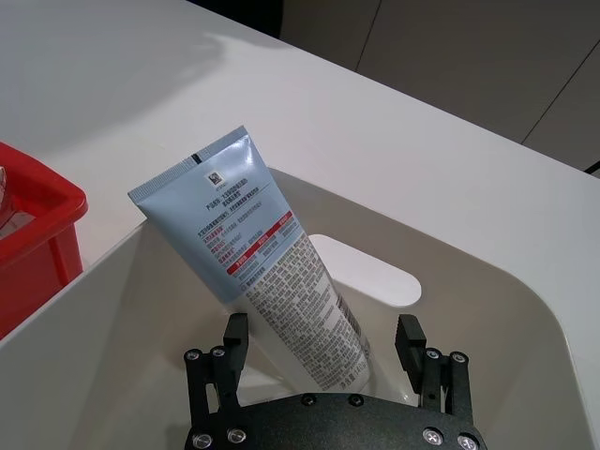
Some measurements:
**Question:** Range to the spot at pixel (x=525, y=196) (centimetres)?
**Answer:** approx. 53.5cm

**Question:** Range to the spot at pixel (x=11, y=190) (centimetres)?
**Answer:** approx. 23.4cm

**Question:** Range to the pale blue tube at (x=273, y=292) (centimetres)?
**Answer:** approx. 16.6cm

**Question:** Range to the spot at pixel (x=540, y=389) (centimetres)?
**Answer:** approx. 19.0cm

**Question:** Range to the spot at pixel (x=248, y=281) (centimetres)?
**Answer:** approx. 16.1cm

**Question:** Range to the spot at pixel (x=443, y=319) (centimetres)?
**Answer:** approx. 25.2cm

